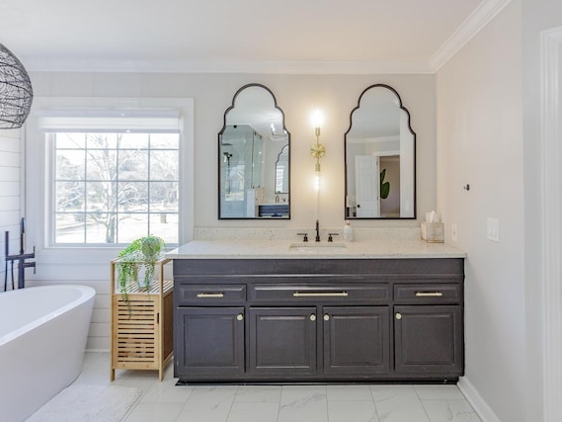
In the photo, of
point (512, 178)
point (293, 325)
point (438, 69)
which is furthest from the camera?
point (438, 69)

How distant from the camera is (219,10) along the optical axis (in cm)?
213

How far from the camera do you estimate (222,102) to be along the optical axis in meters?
2.99

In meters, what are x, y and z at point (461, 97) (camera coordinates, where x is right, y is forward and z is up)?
(1.26, 2.41, 0.79)

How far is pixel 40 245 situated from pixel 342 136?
2746 mm

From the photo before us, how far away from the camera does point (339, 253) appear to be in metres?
2.37

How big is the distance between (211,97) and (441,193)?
2.08m

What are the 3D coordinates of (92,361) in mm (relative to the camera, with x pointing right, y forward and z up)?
(-1518, 2843, -1209)

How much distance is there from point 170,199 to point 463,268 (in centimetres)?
242

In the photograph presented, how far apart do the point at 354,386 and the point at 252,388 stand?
703mm

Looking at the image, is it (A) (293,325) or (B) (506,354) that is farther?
(A) (293,325)

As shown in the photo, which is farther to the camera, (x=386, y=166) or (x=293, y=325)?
(x=386, y=166)

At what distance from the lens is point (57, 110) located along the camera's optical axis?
2997mm

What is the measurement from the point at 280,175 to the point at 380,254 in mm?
1105

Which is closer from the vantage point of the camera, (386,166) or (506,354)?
(506,354)

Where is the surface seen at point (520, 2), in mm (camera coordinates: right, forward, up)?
(1196, 1722, 1043)

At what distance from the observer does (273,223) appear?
9.83 feet

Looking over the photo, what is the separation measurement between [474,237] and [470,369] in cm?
88

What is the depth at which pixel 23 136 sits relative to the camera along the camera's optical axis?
301cm

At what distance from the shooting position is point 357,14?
2143 millimetres

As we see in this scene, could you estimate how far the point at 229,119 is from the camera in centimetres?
299

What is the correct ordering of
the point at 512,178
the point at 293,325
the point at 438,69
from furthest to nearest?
the point at 438,69 → the point at 293,325 → the point at 512,178

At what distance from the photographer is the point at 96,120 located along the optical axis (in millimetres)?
3054
